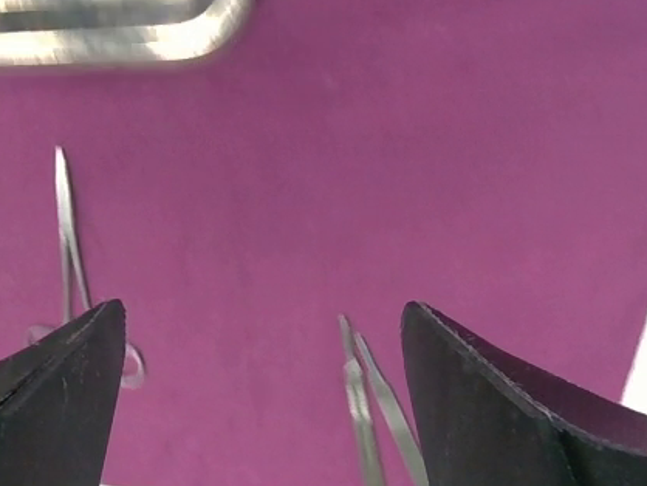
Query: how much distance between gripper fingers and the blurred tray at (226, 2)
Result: The fingertips are 13.2 cm from the blurred tray at (226, 2).
